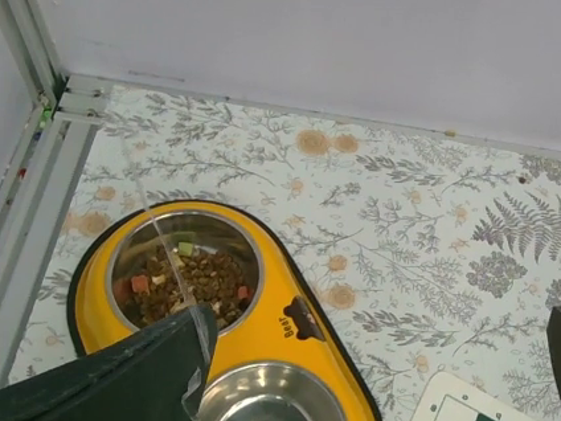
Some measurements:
depth from camera for the point at (56, 32)
Around 0.690 m.
What's the distance to the point at (248, 223) from the camera position?
Estimated at 0.582 m.
Please estimate how far the point at (274, 313) lies from the point at (205, 221).
About 0.119 m.
